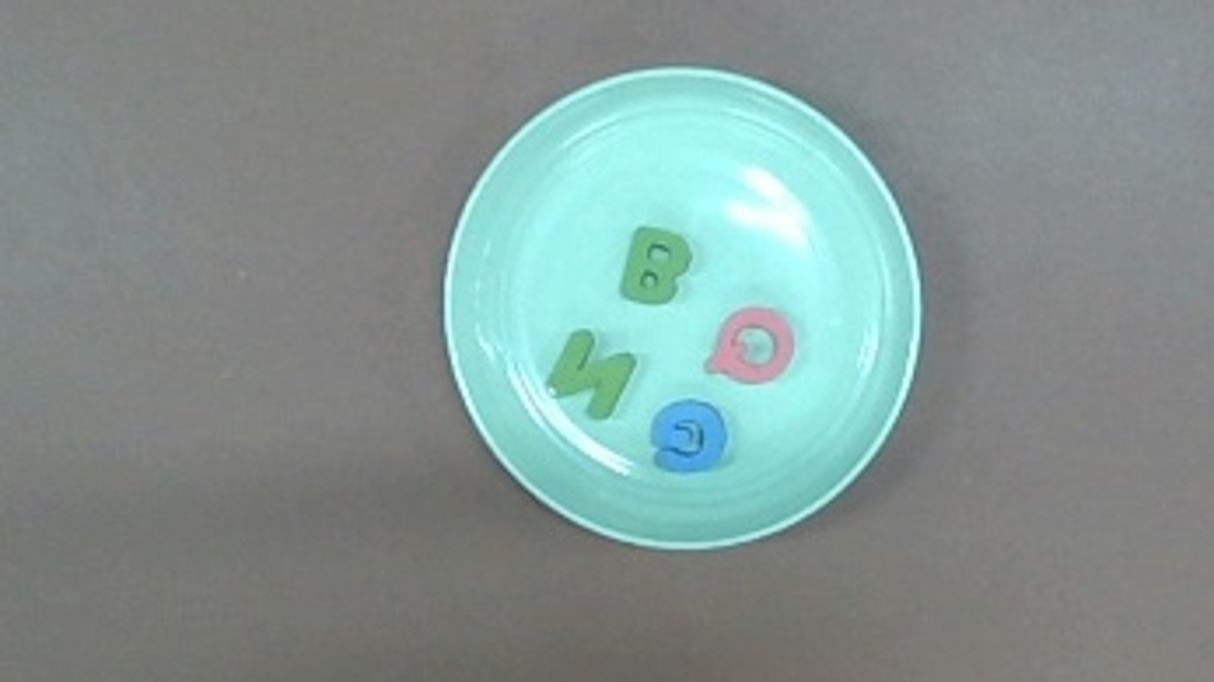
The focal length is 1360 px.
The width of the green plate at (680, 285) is 7.7 inches.
